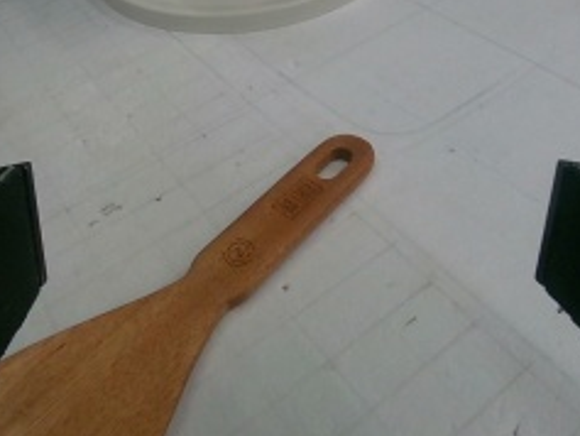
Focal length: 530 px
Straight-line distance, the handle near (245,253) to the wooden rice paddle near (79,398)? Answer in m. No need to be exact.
Around 0.07 metres.
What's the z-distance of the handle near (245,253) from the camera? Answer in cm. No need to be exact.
Approximately 20 centimetres.
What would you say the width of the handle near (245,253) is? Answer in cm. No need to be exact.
About 2 centimetres, judging by the image.
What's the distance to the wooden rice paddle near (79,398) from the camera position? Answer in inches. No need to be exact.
About 7 inches.
